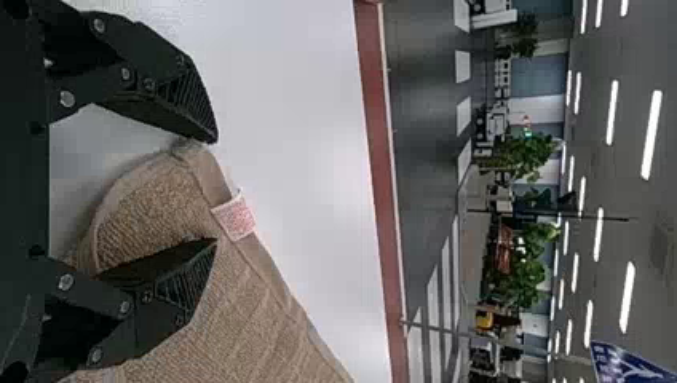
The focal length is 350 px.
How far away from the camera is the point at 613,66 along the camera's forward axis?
6.648 metres

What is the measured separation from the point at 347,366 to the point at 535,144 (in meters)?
9.250

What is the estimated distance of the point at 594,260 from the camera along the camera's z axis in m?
6.838

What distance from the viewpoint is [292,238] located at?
10.89 inches

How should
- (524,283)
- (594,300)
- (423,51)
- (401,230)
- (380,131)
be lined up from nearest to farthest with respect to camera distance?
(380,131) < (401,230) < (423,51) < (594,300) < (524,283)

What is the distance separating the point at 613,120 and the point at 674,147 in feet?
8.814

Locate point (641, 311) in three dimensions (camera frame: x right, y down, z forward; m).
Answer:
(4.220, 1.705, 4.781)

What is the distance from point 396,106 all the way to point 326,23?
2916 millimetres

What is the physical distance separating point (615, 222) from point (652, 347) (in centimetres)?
230.1

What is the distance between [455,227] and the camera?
6.039 m

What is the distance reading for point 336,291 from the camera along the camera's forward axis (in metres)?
0.343

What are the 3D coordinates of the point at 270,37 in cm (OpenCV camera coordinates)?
(-4.8, -10.9, 24.5)

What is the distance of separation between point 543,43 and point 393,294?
12.202 metres

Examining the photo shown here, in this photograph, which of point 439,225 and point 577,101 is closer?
point 439,225

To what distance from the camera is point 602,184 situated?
6.850m

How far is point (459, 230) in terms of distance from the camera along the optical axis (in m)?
6.225

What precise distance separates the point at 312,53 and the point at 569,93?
13.313 m

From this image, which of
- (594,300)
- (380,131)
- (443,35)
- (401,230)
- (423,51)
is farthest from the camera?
(594,300)

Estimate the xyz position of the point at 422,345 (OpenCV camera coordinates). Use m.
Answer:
(1.010, 1.881, 4.160)

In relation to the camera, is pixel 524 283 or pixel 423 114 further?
pixel 524 283

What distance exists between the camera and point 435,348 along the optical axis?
4.710m

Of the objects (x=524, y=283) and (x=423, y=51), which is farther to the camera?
(x=524, y=283)

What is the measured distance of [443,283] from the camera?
16.922ft
